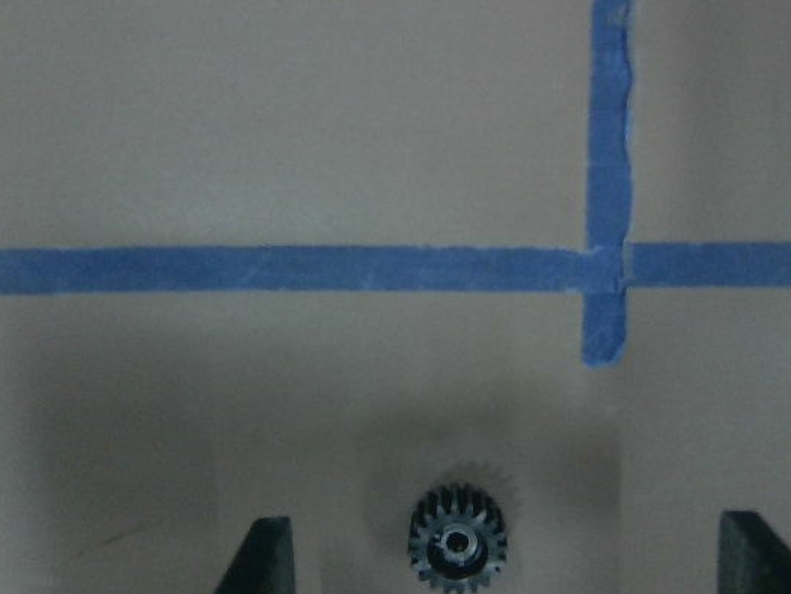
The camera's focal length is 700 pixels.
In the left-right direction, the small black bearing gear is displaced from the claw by 10 mm left.
